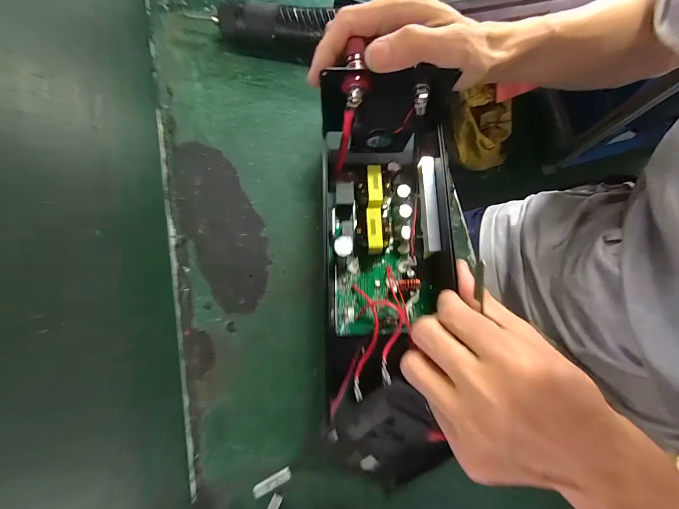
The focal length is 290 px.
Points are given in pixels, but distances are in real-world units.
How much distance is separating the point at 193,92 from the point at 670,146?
0.439m

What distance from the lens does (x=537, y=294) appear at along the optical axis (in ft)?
1.217

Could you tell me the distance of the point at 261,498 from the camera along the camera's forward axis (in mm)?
232

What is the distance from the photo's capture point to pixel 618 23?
252mm

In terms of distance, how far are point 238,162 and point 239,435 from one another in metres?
0.248

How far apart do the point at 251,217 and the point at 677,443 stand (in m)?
0.487

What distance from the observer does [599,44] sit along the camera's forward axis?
0.258 metres

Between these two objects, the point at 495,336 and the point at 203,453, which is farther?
the point at 203,453

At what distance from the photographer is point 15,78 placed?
0.850 meters

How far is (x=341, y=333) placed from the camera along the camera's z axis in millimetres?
252

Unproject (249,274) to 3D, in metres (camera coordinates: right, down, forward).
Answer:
(-0.083, 0.018, 0.270)

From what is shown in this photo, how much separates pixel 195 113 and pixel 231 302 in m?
0.199

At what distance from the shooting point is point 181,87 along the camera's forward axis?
12.11 inches

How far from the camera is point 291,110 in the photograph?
1.013 ft

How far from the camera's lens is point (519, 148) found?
106.2 centimetres

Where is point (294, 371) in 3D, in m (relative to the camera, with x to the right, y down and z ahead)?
(-0.038, 0.100, 0.248)

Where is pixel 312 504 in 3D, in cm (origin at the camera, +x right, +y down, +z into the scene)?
(-2.2, 20.0, 23.3)

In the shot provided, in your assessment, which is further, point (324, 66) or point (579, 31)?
point (579, 31)

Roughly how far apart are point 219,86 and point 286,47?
3.25 inches

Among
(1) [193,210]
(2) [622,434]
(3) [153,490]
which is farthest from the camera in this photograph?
(3) [153,490]

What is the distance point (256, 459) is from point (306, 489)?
0.046 meters

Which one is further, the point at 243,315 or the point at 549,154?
the point at 549,154

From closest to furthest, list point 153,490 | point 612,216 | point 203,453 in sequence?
point 203,453
point 612,216
point 153,490
